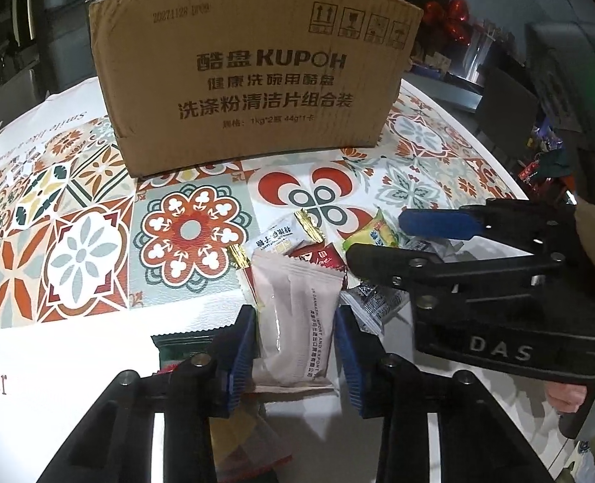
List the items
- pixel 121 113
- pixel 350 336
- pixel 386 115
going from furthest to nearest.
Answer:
pixel 386 115, pixel 121 113, pixel 350 336

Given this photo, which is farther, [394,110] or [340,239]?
[394,110]

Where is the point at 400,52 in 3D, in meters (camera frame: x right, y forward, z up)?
(0.082, 0.152, 0.152)

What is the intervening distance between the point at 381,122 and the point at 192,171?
17.6 cm

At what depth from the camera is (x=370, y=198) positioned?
20.1 centimetres

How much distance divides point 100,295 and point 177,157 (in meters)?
0.118

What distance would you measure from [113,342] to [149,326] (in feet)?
0.089

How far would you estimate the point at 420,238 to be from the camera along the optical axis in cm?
16.9

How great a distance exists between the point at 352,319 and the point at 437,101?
9.352ft

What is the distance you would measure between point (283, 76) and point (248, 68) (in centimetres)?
2.6

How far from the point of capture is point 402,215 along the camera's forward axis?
0.538 feet

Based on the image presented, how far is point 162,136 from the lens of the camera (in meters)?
0.159

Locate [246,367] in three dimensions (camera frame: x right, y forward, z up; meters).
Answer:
(-0.020, 0.089, -0.048)

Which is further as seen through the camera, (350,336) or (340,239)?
(340,239)

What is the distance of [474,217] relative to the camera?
0.405 feet

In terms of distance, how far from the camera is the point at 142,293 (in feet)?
0.438

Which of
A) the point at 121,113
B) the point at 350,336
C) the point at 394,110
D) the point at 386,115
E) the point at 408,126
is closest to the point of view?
the point at 350,336

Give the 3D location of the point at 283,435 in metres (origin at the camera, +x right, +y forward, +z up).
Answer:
(-0.007, 0.103, -0.098)

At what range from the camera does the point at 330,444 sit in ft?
0.333

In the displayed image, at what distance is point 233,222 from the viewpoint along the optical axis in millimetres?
172

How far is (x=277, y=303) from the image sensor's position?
11.3 cm

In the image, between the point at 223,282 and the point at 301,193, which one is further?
the point at 301,193

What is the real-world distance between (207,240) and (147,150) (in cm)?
8.8
